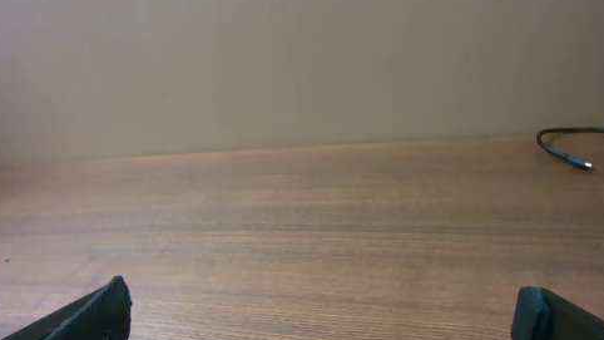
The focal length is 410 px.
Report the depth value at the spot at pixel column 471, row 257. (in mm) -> About 364 mm.
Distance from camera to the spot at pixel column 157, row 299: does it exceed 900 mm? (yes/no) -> No.
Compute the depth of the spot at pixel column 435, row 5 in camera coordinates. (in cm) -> About 51.9 cm.
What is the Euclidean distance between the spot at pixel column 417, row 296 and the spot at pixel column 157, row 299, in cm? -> About 24.6 cm.
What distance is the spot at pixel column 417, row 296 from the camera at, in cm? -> About 33.8 cm.
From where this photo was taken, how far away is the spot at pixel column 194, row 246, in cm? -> About 47.3 cm.
